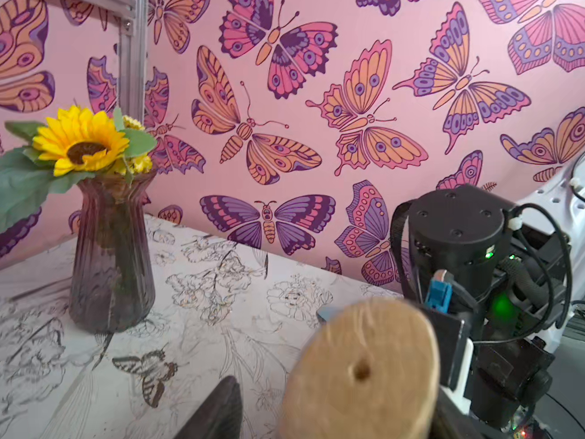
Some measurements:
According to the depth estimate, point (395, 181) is 64 cm from the camera.
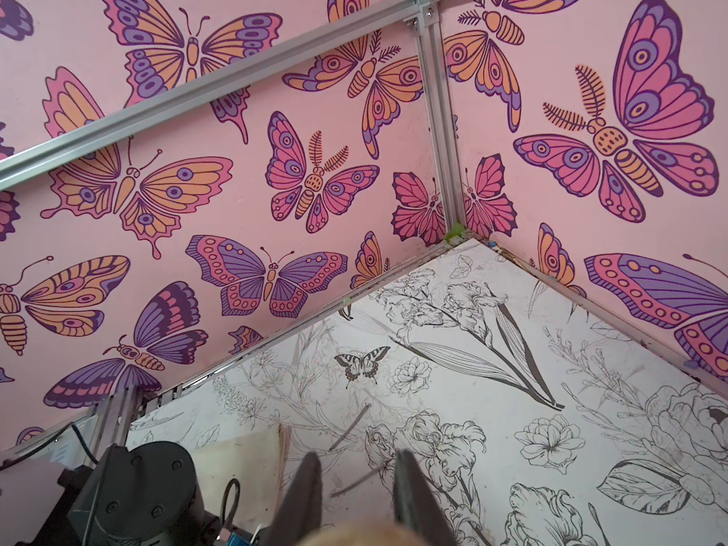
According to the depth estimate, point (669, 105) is 33 cm from the camera.
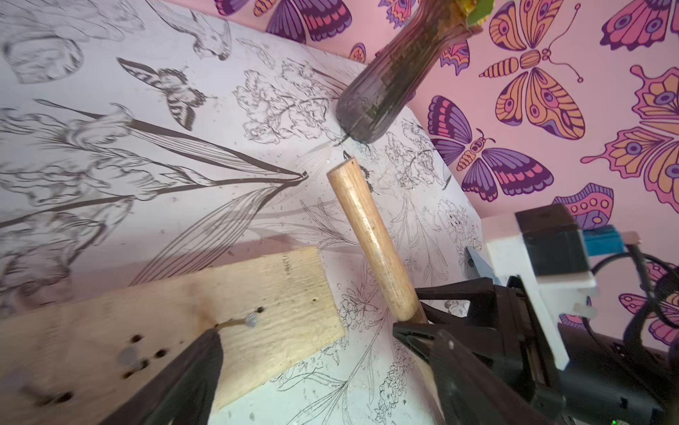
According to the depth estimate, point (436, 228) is 46 cm from the camera.
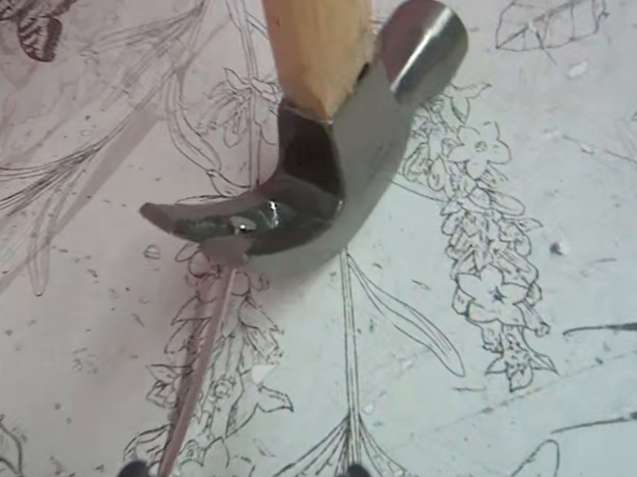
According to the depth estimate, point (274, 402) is 19 cm from the camera.
